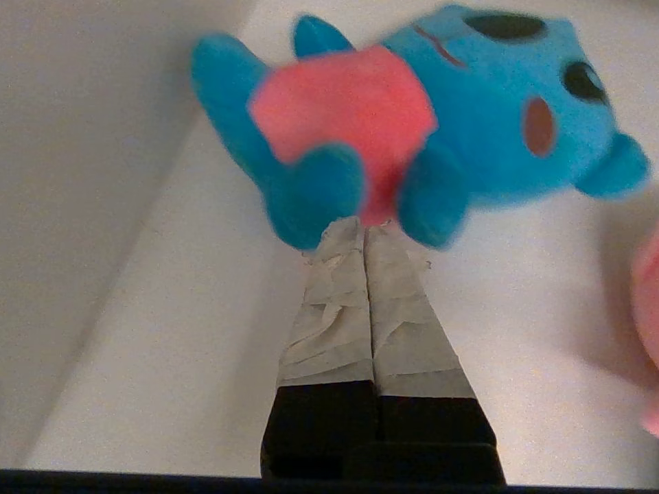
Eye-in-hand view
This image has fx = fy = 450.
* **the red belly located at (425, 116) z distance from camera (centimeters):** 17.0
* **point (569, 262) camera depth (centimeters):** 24.0
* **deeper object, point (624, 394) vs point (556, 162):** point (624, 394)
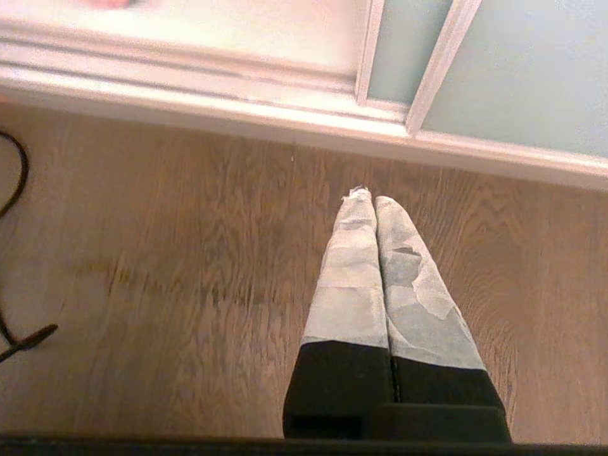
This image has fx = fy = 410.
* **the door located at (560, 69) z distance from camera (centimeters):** 42.6
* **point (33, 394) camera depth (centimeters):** 61.0
